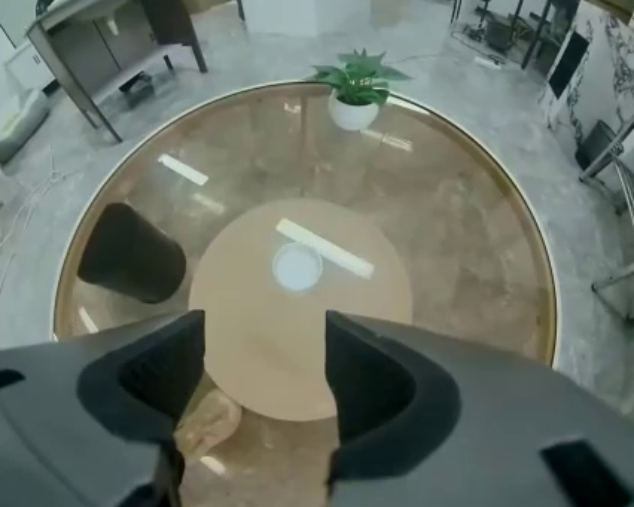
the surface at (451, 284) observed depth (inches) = 24.8
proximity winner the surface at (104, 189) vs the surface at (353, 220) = surface at (104, 189)
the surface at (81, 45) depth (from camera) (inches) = 17.0
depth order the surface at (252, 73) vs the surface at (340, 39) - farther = surface at (340, 39)
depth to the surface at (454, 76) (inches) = 42.1
